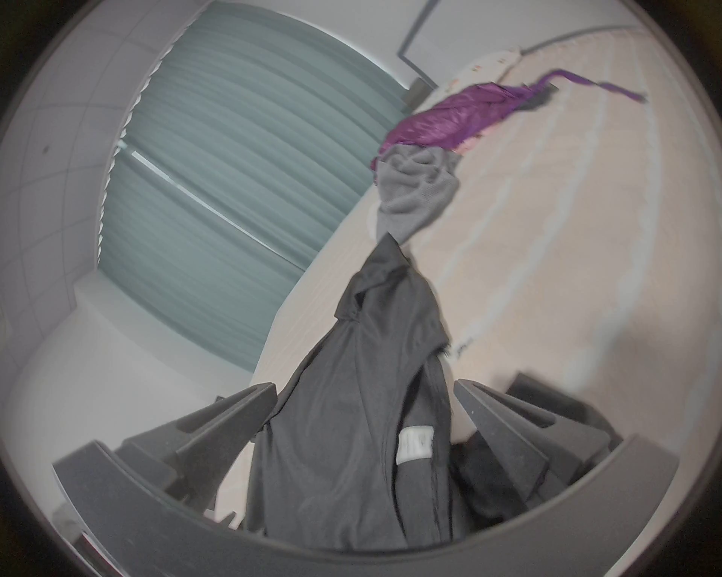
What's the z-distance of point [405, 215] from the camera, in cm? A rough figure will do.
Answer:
30 cm
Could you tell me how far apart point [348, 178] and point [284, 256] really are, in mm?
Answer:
813 mm
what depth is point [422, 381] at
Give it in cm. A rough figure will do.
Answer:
14 cm
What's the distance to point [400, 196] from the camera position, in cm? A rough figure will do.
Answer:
29 cm
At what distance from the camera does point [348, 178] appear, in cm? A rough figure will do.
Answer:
136 cm
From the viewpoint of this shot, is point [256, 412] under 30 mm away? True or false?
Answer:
false
